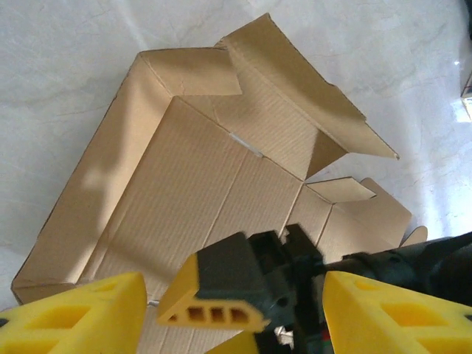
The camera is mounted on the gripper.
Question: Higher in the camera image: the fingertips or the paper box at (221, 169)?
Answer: the paper box at (221, 169)

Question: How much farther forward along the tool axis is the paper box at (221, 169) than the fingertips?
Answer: 15.1 centimetres

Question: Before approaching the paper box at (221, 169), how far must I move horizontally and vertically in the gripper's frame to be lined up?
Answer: left by 0.9 centimetres and down by 2.7 centimetres

